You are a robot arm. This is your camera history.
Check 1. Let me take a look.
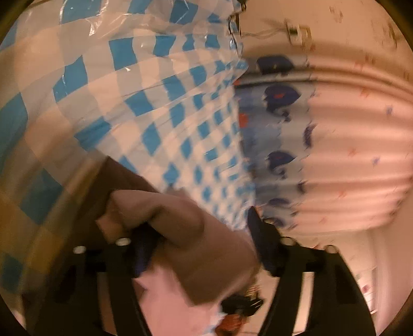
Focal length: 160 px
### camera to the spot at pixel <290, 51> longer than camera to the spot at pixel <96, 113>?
Yes

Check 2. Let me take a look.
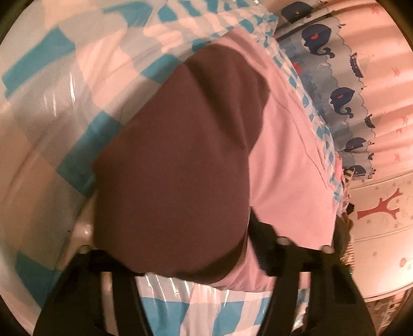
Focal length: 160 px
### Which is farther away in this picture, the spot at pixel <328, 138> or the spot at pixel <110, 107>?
The spot at pixel <328, 138>

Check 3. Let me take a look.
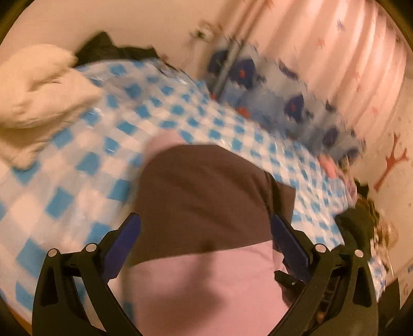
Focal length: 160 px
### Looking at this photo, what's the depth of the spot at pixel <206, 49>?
91.0 cm

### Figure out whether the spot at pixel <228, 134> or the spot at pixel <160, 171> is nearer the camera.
The spot at pixel <160, 171>

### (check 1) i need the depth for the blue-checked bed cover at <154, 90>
28.2 cm

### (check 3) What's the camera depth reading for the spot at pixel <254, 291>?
11.8 cm

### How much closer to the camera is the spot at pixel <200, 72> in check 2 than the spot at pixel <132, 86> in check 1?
12.8 cm

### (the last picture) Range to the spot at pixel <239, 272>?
13.1 cm

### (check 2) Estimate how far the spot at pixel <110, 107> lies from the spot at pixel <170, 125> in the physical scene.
4.7 cm

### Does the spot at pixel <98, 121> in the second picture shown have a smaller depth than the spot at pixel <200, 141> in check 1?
Yes

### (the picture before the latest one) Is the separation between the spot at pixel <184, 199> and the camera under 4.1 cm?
No

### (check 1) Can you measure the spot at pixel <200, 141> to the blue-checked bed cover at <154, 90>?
27.0 cm

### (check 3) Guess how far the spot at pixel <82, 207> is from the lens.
20.8 cm

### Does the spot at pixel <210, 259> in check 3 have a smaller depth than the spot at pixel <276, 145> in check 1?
Yes

